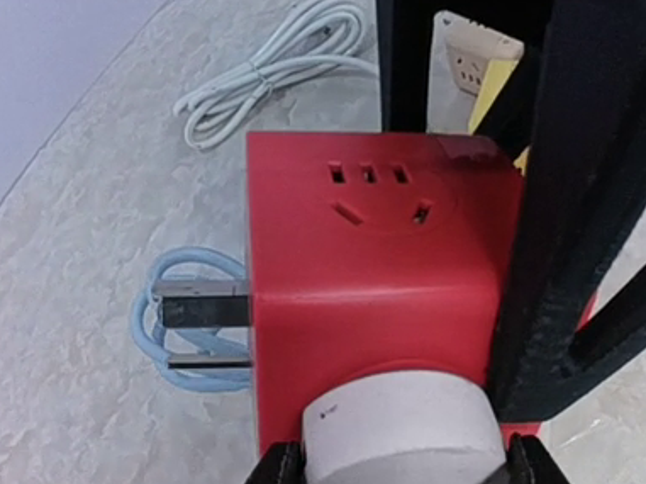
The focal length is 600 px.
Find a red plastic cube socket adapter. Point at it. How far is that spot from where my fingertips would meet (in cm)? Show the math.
Where the fingertips would meet: at (401, 464), depth ~ 9.4 cm
Red plastic cube socket adapter: at (382, 235), depth ~ 9.6 cm
Ahead = object depth - fingertip depth = 9.6 - 9.4 = 0.2 cm
Right of the fingertips ~ -0.3 cm
Down from the fingertips ~ -4.0 cm
Total distance = sqrt(ahead**2 + right**2 + down**2) = sqrt(0.2**2 + (-0.3)**2 + (-4.0)**2) = 4.0 cm
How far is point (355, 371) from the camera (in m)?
0.09
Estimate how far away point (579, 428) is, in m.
0.28
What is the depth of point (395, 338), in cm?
8.8
